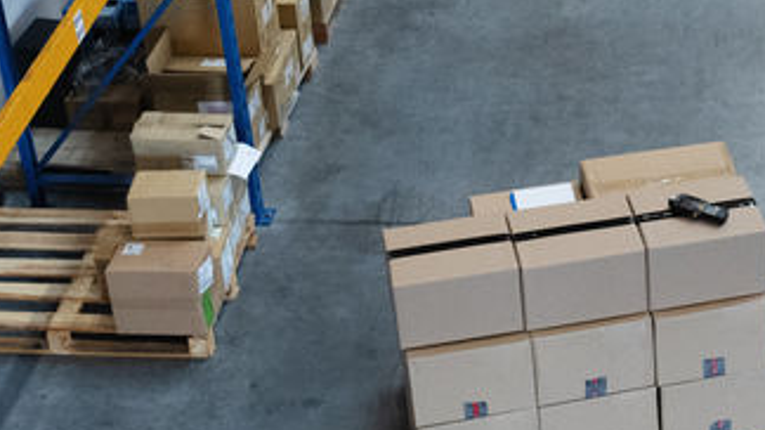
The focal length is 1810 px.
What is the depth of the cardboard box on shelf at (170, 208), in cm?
768.8
